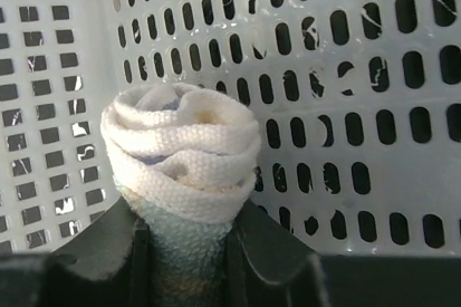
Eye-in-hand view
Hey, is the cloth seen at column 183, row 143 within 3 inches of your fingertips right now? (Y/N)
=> Y
